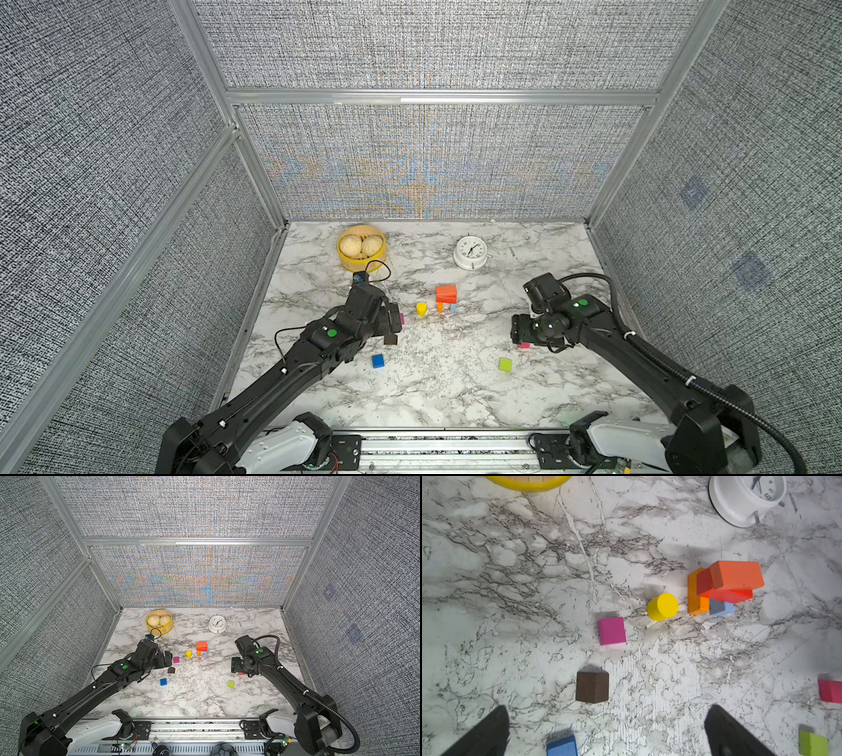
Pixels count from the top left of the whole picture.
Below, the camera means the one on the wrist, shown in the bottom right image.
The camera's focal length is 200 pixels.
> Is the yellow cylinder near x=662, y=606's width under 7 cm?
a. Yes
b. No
a. Yes
